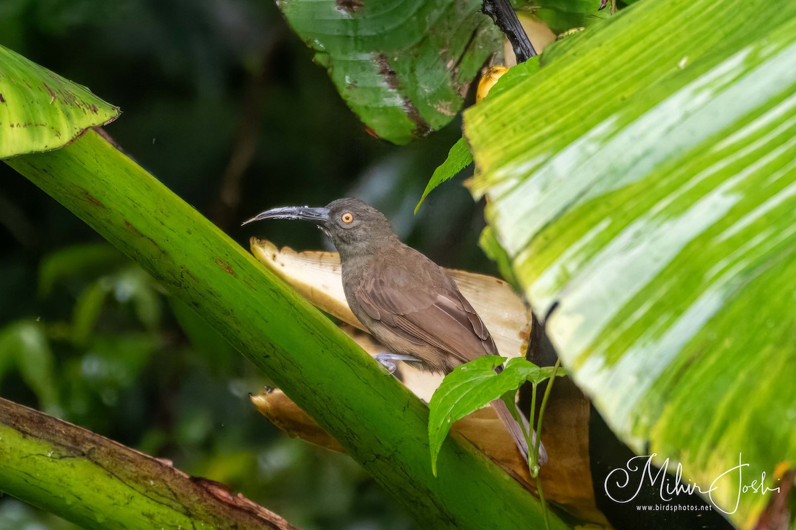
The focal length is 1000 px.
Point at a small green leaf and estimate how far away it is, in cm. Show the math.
Location: (476, 391)
Opposite edges: (428, 425), (527, 360)
Size in pixels = sqrt((527 - 428)**2 + (425 - 360)**2) = 118 px
Physical size ~ 6.2 cm
Depth = focal length * physical size / size in pixels = 1000 * 6.2 / 118 = 52.5 cm
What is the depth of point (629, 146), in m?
0.418
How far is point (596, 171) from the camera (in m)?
0.414
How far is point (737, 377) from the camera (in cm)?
39.0
